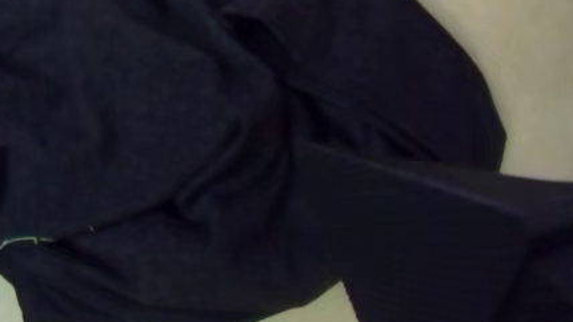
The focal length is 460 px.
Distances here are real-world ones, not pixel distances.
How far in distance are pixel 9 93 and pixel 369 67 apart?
0.559 feet

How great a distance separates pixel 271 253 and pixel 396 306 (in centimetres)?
11.9

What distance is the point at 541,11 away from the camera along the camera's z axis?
0.199 m

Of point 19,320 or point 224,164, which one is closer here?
point 224,164

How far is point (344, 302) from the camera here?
0.211 m

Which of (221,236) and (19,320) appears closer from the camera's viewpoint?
(221,236)

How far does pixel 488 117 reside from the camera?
18.8 centimetres

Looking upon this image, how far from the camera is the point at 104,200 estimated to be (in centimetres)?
19.3

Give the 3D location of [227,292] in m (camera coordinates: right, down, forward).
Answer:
(-0.023, 0.059, 0.197)

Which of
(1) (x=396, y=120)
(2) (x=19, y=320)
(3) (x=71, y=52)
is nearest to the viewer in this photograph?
(1) (x=396, y=120)

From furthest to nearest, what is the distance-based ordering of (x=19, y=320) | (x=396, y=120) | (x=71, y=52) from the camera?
1. (x=19, y=320)
2. (x=71, y=52)
3. (x=396, y=120)

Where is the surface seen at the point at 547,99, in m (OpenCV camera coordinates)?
(0.131, -0.020, 0.200)

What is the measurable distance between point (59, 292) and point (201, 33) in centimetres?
14.8

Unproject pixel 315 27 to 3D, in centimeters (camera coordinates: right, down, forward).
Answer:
(1.3, -5.4, 18.4)

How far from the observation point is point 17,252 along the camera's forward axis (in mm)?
200

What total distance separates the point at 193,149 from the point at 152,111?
2.6 centimetres

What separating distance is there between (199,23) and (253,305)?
130 mm

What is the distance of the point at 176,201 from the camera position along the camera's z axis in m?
0.192

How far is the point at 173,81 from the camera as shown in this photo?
19.0cm

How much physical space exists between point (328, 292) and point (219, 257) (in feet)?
0.185

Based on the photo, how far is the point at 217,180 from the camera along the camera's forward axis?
0.188 m

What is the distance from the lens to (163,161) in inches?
7.47
